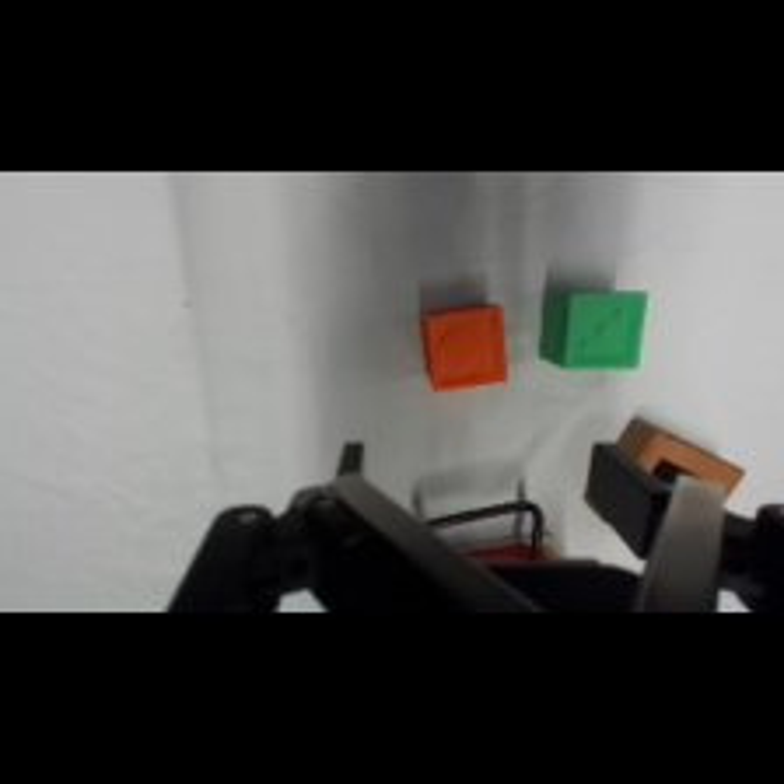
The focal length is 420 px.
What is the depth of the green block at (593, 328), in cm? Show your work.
True size ≈ 4.9 cm
Edge pixels: (591, 364), (595, 294)
Size in pixels = √((595 - 591)² + (364 - 294)²) = 70 px
Distance = focal length × true size / size in pixels = 420 × 4.9 / 70 = 29.4 cm
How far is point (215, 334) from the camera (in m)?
0.344
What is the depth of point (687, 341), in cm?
35.5
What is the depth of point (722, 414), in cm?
37.1
